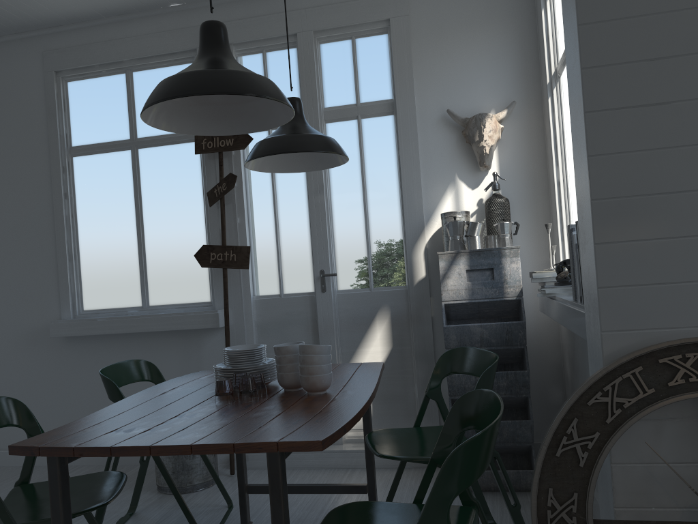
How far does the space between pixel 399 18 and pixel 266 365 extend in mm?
2972

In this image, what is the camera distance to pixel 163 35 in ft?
16.0

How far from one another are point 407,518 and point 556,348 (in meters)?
2.60

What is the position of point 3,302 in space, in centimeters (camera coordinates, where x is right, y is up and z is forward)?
(-298, -26, 521)

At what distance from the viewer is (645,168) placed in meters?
2.00

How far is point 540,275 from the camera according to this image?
3589mm

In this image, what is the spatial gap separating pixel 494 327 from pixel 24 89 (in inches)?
172

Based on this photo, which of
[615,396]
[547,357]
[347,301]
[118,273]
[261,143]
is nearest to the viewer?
[615,396]

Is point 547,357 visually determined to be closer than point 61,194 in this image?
Yes

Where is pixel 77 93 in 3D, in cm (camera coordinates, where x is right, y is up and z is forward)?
(-230, 152, 512)

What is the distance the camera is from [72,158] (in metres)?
5.14

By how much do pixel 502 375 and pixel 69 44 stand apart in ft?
14.3

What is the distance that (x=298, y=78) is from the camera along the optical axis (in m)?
4.73

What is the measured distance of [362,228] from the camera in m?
4.64

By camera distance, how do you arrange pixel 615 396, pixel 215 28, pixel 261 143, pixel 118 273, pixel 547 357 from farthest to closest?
pixel 118 273 > pixel 547 357 > pixel 261 143 > pixel 215 28 > pixel 615 396

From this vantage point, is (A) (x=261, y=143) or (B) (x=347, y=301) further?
(B) (x=347, y=301)

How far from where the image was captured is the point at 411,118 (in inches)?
176

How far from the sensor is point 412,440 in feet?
9.91

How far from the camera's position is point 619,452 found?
2027mm

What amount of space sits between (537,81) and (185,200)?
2.86 meters

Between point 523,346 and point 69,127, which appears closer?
point 523,346

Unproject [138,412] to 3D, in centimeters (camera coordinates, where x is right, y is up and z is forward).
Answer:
(-86, -57, 247)

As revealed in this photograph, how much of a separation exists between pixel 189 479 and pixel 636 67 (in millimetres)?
3650
